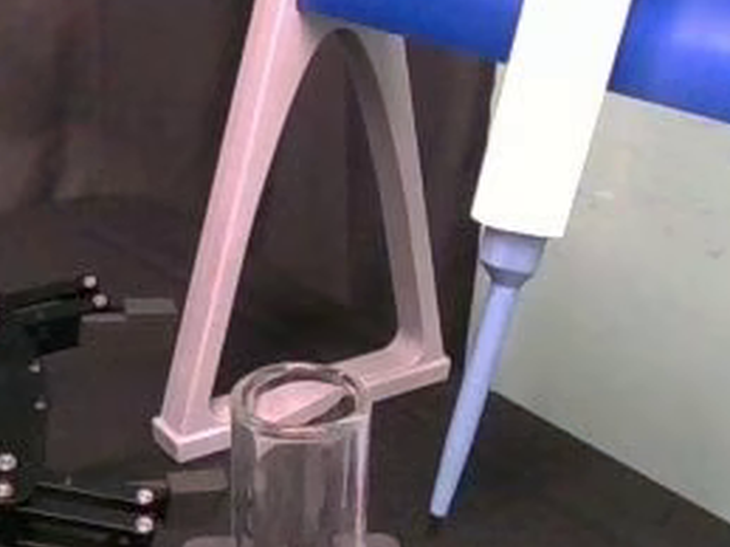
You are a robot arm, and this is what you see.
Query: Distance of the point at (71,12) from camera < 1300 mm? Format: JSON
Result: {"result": true}
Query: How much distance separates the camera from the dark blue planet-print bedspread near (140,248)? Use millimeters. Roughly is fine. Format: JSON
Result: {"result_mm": null}
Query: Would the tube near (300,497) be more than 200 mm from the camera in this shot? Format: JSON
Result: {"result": false}
